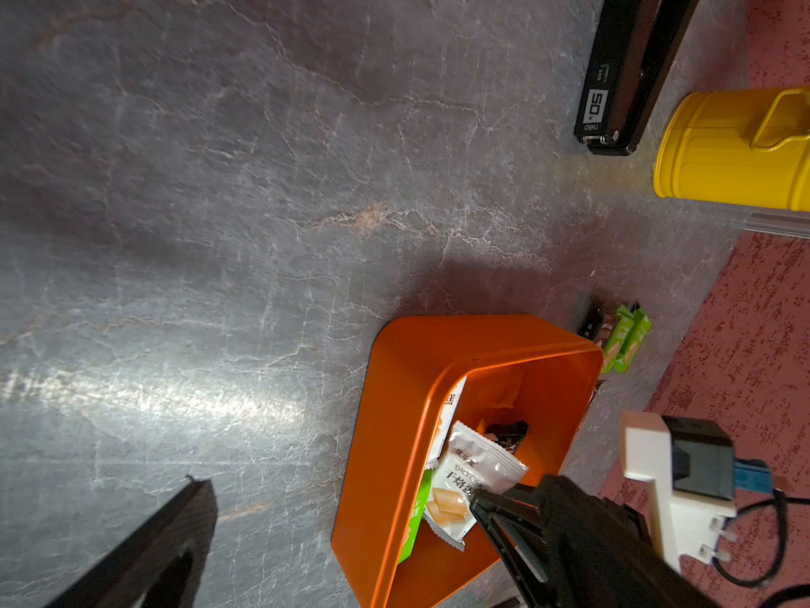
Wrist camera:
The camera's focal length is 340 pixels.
If the gripper needs to retreat from the black stapler, does it go right or left from the camera's viewpoint?
Answer:
left
If this photo were placed immediately to the left of another photo, would the black stapler be closer to the join than to this photo's outer edge?
Answer:
yes
